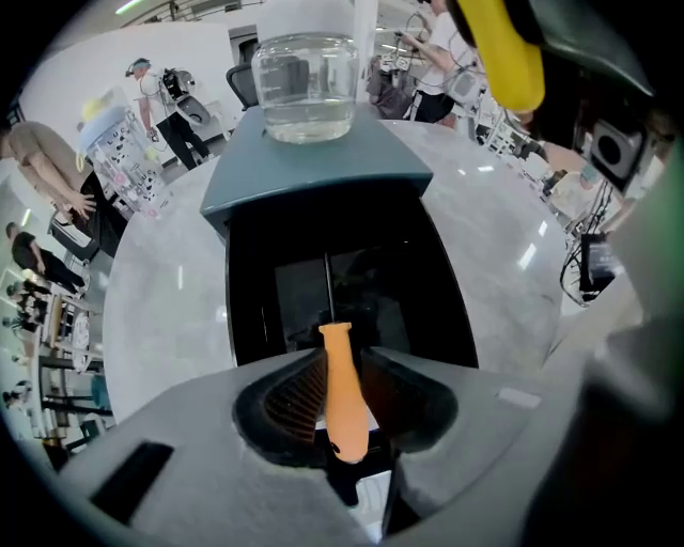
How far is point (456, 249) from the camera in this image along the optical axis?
7.58 inches

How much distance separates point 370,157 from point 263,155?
0.255 feet

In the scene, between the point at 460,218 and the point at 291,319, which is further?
the point at 460,218

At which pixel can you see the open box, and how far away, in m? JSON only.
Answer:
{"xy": [353, 279], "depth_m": 0.171}

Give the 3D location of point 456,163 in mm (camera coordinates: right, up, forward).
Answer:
(275, 255, 300)

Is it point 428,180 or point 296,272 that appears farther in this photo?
point 296,272

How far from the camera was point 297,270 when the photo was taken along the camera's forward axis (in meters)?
0.169

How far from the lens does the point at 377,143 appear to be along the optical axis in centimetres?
10.8

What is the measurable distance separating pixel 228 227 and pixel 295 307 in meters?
0.098

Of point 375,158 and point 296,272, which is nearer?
point 375,158

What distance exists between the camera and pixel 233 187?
81 millimetres

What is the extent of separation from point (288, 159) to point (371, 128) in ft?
0.297

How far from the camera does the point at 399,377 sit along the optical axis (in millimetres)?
69

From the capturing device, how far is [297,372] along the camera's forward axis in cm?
7.6

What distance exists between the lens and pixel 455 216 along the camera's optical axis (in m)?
0.220

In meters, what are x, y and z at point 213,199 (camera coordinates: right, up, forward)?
(-0.078, 0.042, 0.076)

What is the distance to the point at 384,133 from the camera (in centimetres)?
11.9

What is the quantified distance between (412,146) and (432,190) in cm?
17.9

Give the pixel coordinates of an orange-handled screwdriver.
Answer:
(342, 396)
